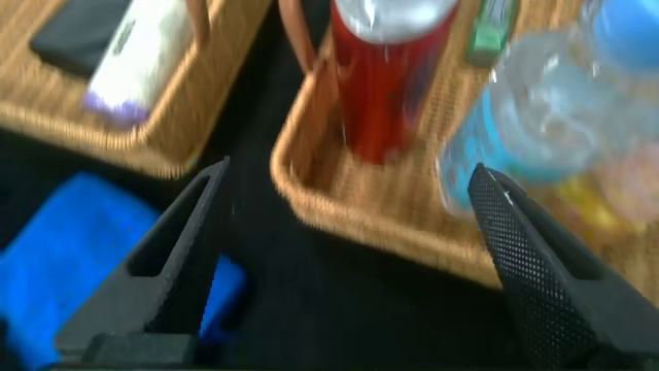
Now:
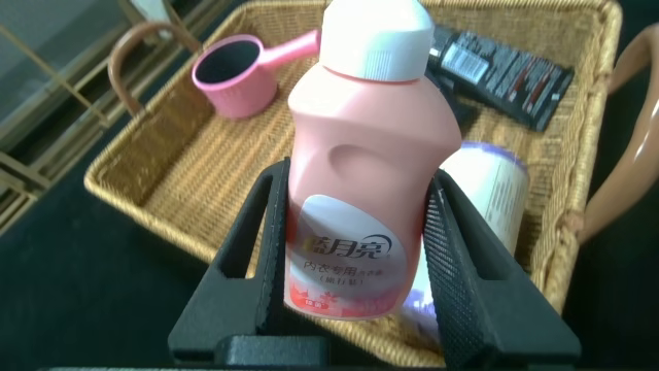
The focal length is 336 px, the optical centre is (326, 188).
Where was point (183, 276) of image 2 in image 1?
out of view
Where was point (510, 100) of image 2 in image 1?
out of view
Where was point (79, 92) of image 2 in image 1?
out of view
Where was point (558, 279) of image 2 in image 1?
[178, 75]
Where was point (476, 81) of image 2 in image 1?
out of view
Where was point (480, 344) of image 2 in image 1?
on the gripper
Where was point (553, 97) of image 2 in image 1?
out of view
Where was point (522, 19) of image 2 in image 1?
out of view
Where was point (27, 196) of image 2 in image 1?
out of view
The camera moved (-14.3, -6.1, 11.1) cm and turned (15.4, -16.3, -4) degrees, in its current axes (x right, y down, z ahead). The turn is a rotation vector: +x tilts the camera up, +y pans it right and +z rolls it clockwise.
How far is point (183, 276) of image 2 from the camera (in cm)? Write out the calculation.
Same point in image 1: out of view, so can't triangulate
Depth by eye ≈ 31.1 cm
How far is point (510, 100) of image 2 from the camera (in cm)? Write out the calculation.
Same point in image 1: out of view, so can't triangulate
Depth by eye ≈ 28.2 cm
